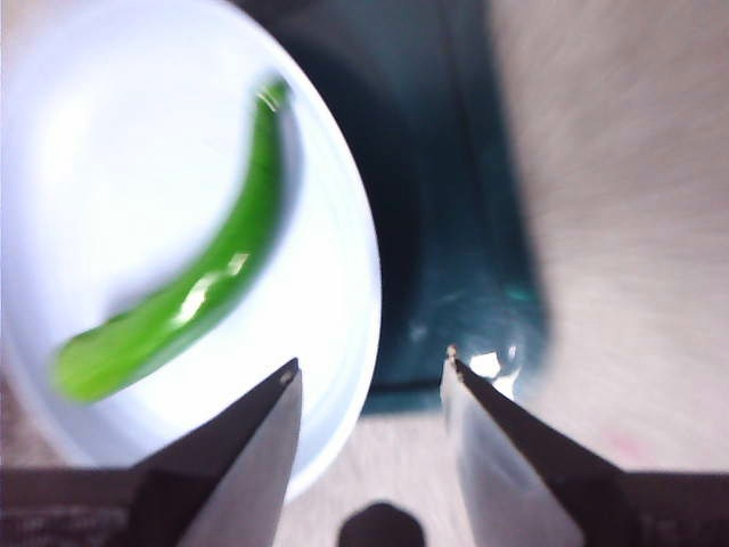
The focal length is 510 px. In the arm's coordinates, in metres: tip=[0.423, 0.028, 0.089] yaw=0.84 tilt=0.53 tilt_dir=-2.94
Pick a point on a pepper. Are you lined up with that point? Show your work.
Pepper: at (194, 291)
Where the gripper would land: (450, 347)
Offset right in the picture: about -0.090 m
Offset up in the picture: about 0.018 m
Picture right, in the arm's axes = (cos(yaw), sin(yaw)) = (cos(0.84), sin(0.84)) = (0.667, 0.745)
Picture up, in the arm's axes = (-sin(yaw), cos(yaw)) = (-0.745, 0.667)
Move = offset right * picture right + offset up * picture up = -0.090 * (0.667, 0.745) + 0.018 * (-0.745, 0.667) = (-0.073, -0.055) m
Goal = tip + move = (0.423, 0.028) + (-0.073, -0.055) = (0.350, -0.027) m
Length of the move = sqrt((-0.073)^2 + (-0.055)^2) = 0.091 m
Lined up (within 0.02 m)? 0.091 >= 0.02, so no
